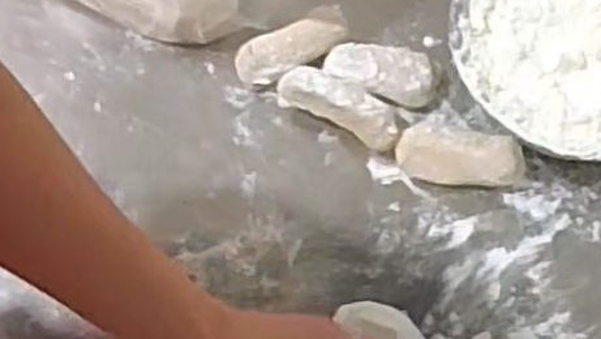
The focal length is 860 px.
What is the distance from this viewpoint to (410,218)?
0.661 metres

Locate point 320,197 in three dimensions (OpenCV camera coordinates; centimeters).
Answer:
(1.5, 2.2, 67.4)

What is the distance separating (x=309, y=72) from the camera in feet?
2.216

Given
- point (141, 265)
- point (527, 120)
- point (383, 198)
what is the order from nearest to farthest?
point (141, 265), point (527, 120), point (383, 198)

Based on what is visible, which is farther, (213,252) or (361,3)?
(361,3)

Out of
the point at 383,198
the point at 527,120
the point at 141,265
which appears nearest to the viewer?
the point at 141,265

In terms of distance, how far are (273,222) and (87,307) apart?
221 millimetres

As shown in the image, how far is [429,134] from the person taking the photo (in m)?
0.656

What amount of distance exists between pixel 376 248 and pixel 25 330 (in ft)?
0.861

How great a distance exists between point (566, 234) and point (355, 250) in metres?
0.162

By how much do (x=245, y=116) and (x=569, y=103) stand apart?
254mm

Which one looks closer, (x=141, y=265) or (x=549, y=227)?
(x=141, y=265)

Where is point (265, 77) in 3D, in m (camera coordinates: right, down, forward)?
(-0.028, -0.074, 0.695)

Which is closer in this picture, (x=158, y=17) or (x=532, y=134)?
(x=532, y=134)

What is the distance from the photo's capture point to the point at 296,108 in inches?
27.56

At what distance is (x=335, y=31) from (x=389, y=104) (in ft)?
0.248

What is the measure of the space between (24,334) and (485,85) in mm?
378

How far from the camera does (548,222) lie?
2.144ft

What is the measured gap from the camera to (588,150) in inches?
23.26

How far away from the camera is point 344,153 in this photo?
686mm

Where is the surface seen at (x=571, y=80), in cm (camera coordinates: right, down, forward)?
(19.6, -6.5, 61.5)

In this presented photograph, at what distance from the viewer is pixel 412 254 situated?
652mm

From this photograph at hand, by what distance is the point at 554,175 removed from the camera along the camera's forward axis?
67.0cm
